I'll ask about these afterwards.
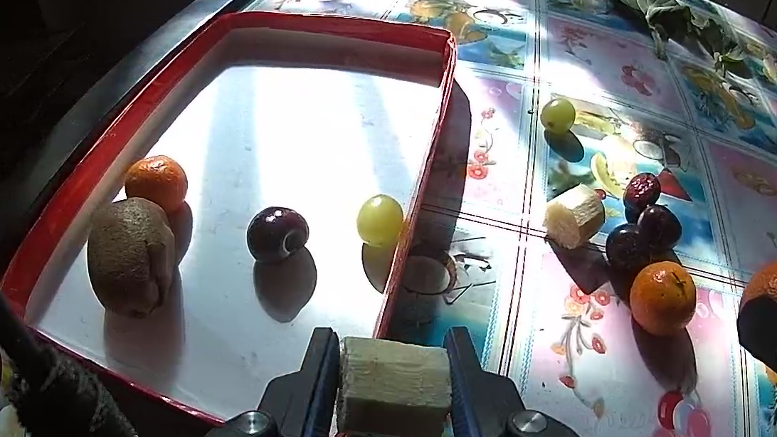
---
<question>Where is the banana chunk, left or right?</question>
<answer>Right</answer>
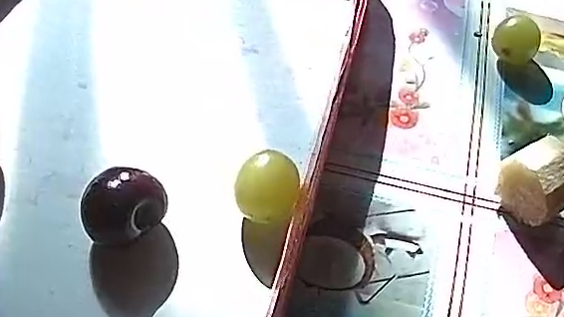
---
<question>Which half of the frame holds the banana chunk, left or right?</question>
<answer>Right</answer>
